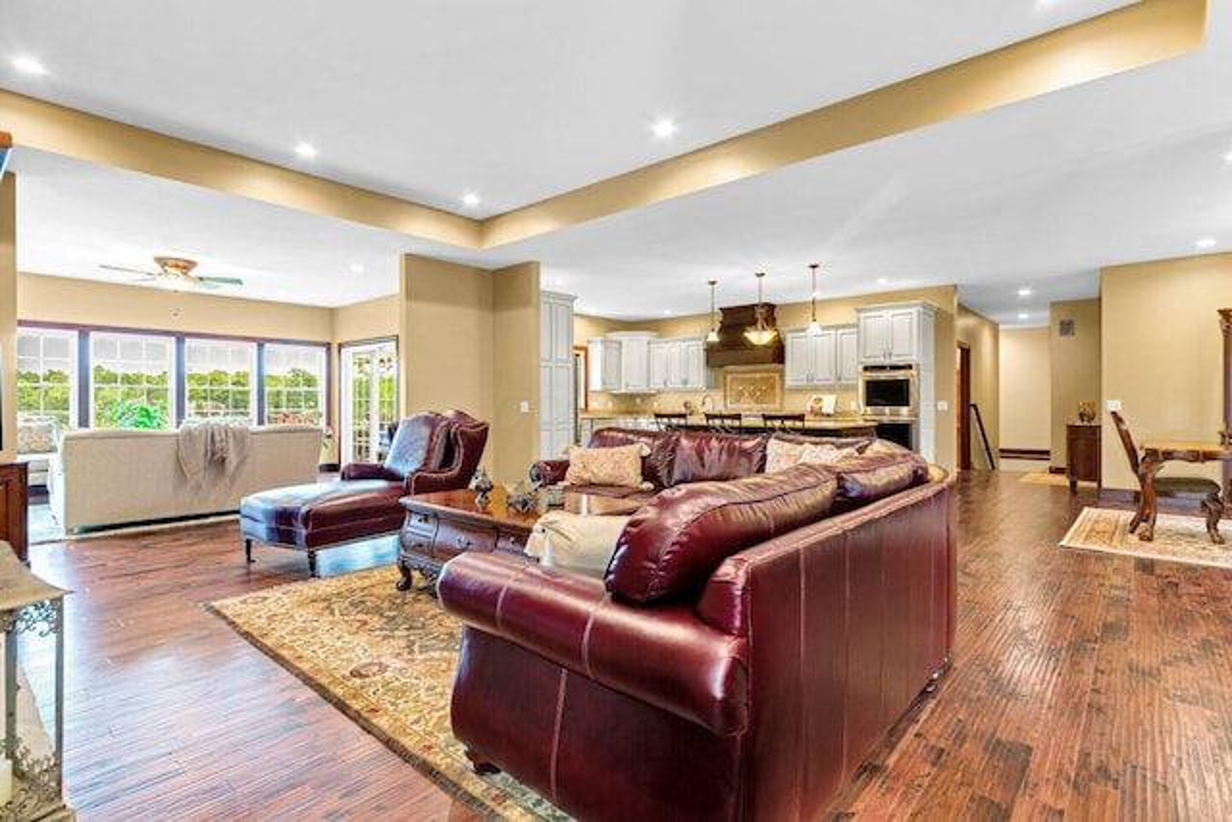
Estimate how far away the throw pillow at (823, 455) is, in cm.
369.7
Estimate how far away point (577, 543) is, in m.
1.719
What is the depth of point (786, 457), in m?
3.973
